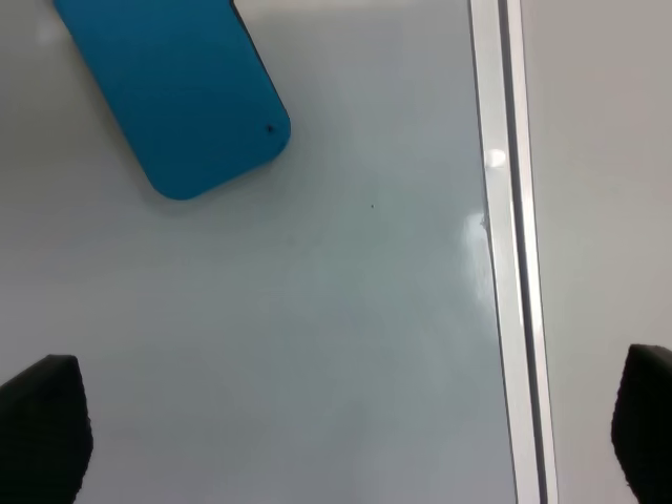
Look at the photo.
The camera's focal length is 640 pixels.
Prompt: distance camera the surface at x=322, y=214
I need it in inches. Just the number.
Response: 9.8

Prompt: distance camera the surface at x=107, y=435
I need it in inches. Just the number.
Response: 10.4

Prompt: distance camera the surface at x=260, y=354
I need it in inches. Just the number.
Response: 10.3

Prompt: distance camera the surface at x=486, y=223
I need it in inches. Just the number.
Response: 10.1

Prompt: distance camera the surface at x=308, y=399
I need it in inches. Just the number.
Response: 10.5

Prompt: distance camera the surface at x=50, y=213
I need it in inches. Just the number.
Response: 9.5

